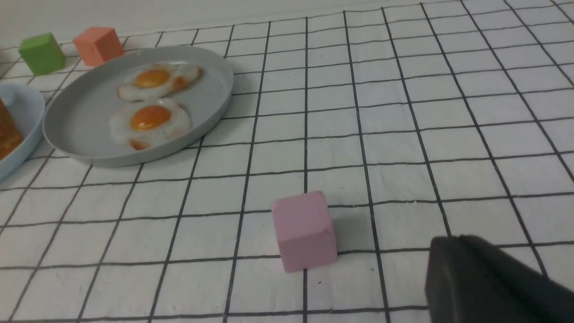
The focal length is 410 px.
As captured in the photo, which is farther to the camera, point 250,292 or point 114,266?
point 114,266

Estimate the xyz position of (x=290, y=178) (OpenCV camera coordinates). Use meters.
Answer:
(-0.004, 0.008, 0.322)

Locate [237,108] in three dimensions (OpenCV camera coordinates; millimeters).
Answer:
(-57, -59, 400)

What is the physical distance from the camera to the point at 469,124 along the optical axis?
1.123 ft

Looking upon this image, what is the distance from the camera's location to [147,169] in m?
0.351

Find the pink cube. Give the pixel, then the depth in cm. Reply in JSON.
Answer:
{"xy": [304, 231], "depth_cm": 24.1}

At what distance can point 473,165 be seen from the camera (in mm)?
309

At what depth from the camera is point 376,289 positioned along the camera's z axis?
0.248m

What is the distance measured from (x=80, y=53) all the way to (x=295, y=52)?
0.259m

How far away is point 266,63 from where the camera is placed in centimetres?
45.6

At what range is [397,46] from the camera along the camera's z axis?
446 millimetres

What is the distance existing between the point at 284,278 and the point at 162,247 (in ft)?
0.306

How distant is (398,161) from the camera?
32.1 cm

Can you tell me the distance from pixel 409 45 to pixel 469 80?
0.088m

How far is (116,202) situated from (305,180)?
0.501 ft

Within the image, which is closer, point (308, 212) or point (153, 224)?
point (308, 212)

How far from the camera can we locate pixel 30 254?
30.0 cm

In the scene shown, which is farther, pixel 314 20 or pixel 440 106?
pixel 314 20
